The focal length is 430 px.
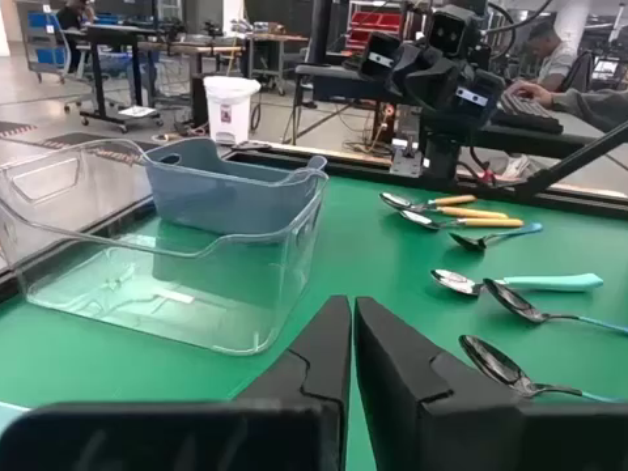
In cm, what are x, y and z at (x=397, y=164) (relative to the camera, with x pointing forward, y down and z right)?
(77.7, -13.0, 15.2)

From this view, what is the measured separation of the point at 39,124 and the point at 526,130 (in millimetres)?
4622

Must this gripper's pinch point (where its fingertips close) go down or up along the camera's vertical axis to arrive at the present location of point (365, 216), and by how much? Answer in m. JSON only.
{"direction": "up", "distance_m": 0.046}

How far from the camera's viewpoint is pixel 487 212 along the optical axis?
615 millimetres

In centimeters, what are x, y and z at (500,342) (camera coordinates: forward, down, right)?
(35.7, 9.0, 15.8)

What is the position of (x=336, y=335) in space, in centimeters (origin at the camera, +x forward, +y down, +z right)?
(8.0, 1.9, 0.4)

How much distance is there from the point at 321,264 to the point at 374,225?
13.8cm

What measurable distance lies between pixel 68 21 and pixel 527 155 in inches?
190.37

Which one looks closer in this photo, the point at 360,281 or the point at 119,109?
the point at 360,281

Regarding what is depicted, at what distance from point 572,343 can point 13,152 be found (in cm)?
409.4

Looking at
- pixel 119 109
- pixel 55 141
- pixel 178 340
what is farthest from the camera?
pixel 119 109

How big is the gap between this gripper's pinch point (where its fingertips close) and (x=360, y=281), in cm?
32.4

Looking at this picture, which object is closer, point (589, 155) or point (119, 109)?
point (589, 155)

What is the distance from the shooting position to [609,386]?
31.7 centimetres

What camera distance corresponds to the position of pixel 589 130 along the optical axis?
103.7 cm

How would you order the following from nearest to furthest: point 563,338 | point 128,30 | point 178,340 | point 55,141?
point 178,340 → point 563,338 → point 55,141 → point 128,30

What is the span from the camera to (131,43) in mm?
4248

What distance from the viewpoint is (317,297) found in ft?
1.30

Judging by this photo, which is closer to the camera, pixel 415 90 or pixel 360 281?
pixel 360 281

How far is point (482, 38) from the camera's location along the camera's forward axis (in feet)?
1.88

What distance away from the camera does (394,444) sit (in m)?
0.07

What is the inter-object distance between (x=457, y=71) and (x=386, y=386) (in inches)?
19.90

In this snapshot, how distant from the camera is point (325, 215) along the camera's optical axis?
0.58 metres

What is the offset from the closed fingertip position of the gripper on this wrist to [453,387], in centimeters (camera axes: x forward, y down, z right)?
(-4.8, 0.2, 1.0)

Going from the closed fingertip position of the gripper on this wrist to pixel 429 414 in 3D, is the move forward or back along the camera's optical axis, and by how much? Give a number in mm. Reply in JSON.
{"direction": "back", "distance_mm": 53}

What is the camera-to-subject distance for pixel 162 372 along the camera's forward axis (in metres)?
0.29

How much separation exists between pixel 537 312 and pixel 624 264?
21.9cm
